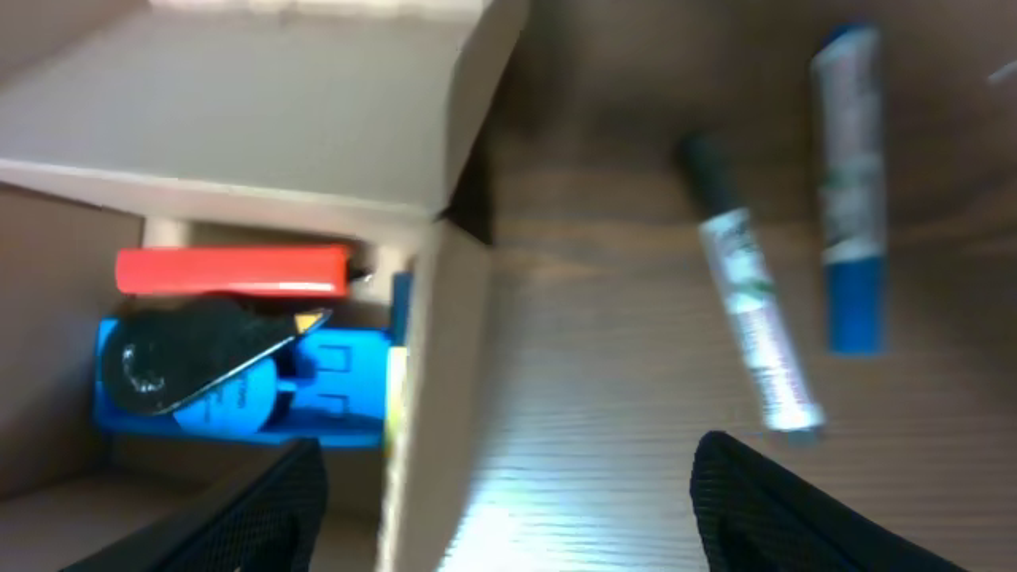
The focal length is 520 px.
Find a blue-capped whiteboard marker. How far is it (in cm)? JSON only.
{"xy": [846, 70], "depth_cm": 21.3}
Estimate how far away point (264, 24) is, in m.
0.238
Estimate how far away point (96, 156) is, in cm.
16.8
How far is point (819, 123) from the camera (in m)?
0.227
